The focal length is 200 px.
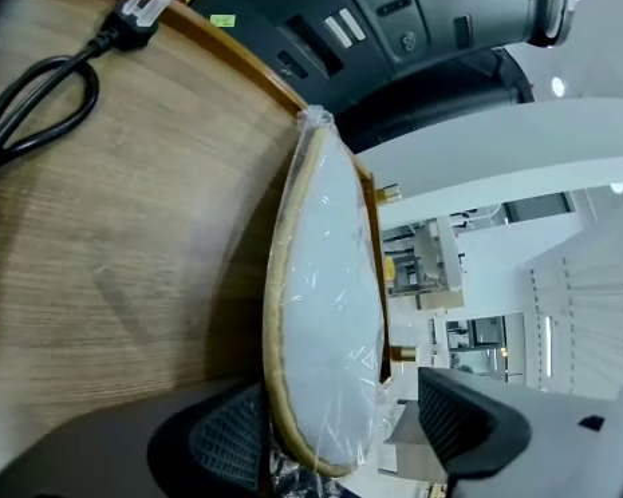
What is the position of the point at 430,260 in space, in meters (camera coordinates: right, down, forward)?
(0.487, 0.037, 0.739)

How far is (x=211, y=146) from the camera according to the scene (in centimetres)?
11.3

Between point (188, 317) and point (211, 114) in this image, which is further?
point (211, 114)

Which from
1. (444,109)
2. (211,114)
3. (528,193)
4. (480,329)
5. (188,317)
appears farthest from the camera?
(480,329)

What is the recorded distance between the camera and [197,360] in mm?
85

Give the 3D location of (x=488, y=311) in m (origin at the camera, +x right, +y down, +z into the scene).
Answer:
(3.206, 1.066, 2.704)

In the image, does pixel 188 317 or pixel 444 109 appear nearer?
pixel 188 317

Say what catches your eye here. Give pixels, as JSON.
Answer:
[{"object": "wrapped slippers", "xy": [323, 303]}, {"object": "black cable", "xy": [30, 89]}]

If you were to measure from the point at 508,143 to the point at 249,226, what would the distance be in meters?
0.67

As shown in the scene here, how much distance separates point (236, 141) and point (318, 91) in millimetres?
596

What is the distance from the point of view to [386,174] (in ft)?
1.95

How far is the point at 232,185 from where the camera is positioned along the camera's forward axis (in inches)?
4.79

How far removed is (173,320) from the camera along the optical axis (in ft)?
0.27

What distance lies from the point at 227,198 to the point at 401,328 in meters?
3.38

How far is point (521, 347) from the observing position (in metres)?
2.36

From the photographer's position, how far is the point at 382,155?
0.62 meters

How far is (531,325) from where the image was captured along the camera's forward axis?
7.135 feet

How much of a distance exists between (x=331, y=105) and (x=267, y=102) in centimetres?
59.5
